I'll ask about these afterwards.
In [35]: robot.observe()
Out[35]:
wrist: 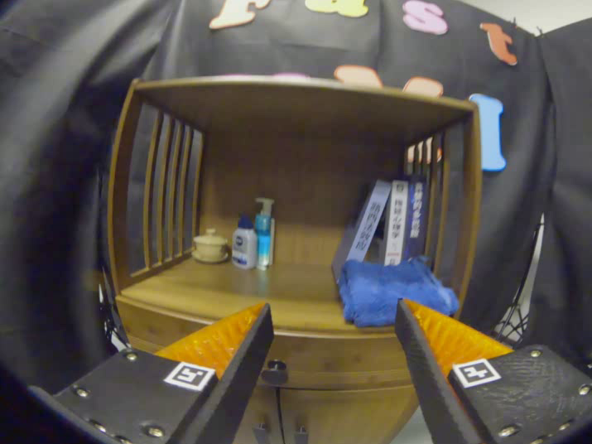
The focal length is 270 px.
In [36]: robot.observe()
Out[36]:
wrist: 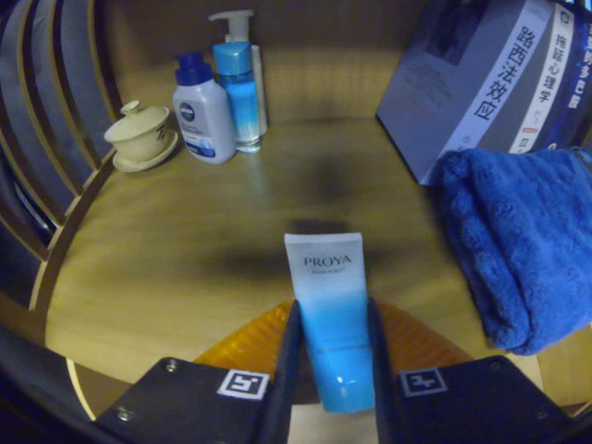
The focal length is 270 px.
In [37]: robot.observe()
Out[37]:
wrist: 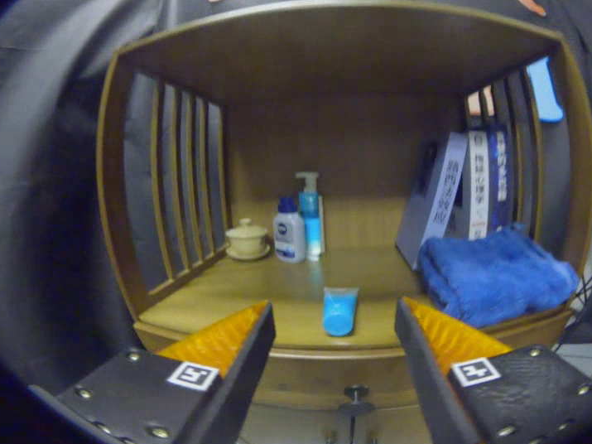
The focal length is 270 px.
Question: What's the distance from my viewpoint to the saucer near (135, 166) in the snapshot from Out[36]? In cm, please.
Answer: 26.7

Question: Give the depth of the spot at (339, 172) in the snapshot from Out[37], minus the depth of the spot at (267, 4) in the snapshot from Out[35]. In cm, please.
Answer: -14.4

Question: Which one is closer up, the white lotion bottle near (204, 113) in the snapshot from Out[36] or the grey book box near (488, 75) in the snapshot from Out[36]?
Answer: grey book box

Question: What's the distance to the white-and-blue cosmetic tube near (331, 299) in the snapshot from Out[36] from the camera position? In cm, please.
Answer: 13.6

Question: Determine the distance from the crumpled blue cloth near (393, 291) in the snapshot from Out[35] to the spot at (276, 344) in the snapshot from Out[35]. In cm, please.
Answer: 18.1

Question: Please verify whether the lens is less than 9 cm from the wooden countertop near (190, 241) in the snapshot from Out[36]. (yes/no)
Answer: no

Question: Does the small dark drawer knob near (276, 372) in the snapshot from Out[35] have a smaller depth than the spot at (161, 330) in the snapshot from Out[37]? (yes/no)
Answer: no

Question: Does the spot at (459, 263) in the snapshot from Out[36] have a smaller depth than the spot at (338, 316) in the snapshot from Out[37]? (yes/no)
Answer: yes

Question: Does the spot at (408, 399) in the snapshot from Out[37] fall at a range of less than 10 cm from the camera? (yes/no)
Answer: no

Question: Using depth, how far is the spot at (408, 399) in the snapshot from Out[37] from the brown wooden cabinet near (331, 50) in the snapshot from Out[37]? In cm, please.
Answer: 50.2

